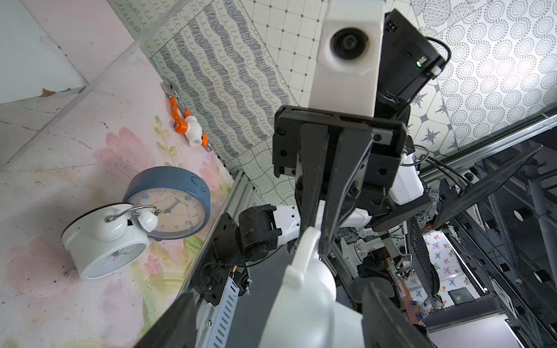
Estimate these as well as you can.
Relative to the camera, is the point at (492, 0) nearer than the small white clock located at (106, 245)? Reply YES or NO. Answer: NO
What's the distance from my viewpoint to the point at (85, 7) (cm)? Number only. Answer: 49.5
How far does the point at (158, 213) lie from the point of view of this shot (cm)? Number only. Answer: 35.6
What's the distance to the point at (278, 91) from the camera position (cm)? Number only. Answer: 68.2
